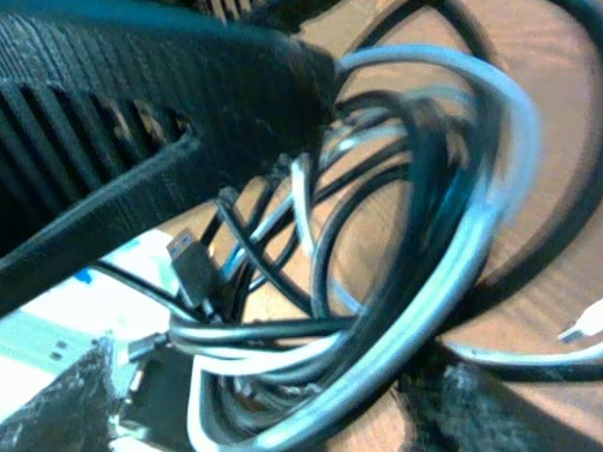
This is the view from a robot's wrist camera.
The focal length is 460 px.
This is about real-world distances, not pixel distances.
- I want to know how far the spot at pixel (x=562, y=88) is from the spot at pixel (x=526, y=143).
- about 0.046 meters
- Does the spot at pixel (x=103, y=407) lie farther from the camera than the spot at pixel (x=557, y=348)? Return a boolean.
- false
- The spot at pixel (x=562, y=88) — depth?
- about 0.366 meters
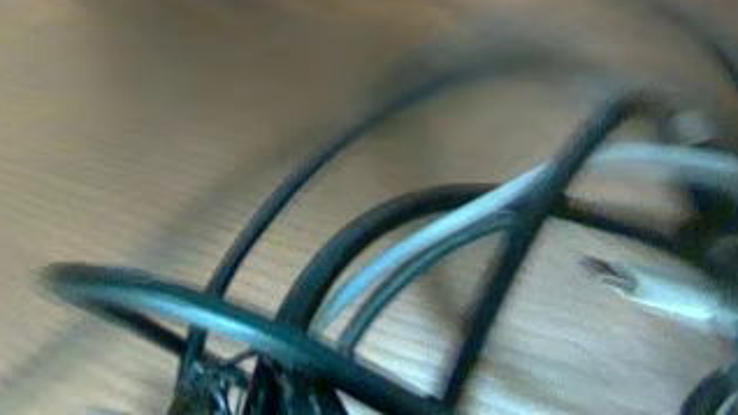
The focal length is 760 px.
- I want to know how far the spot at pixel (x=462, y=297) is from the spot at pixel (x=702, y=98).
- about 0.078 meters
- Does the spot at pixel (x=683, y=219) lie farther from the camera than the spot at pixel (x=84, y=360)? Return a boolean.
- false
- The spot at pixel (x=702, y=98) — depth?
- about 0.201 meters
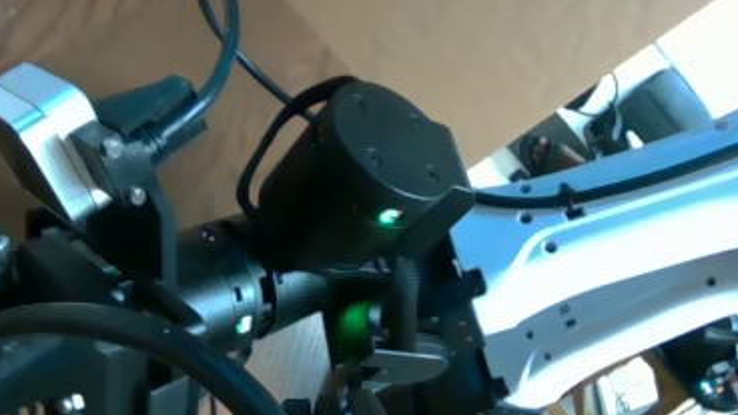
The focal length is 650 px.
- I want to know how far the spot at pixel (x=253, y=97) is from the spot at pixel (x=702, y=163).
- about 0.532 meters
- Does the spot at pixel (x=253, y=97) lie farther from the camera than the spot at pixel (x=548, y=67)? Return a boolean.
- false
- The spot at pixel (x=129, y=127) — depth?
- about 0.204 meters
